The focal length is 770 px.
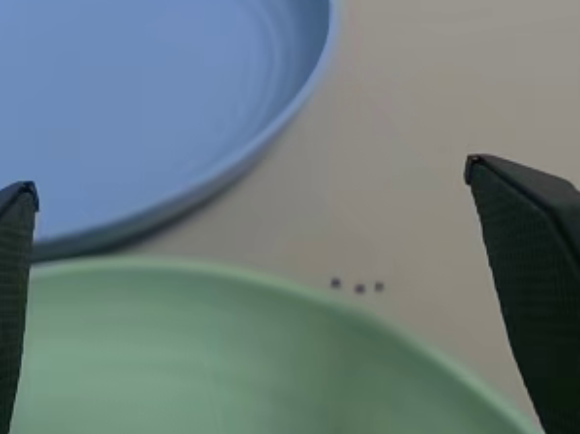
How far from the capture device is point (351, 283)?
200 millimetres

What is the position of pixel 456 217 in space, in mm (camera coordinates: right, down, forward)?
(45, 0, 216)

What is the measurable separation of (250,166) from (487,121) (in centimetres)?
7.5

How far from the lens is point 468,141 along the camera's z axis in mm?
237

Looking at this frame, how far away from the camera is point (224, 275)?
189 mm

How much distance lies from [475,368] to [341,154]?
0.076 metres

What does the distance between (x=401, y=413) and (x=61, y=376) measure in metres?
0.078

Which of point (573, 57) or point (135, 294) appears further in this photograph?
point (573, 57)

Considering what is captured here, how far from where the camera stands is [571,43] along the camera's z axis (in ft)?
0.888

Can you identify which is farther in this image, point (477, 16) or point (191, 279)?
point (477, 16)

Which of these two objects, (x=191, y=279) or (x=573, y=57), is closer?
(x=191, y=279)

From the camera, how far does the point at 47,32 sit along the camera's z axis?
26.3cm

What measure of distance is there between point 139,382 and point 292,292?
0.137 ft

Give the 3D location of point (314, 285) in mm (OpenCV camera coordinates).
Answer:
(6, 17, 199)

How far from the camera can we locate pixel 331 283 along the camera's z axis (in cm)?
20.0

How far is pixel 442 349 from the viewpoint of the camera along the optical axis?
0.616ft

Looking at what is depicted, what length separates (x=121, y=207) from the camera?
8.29 inches
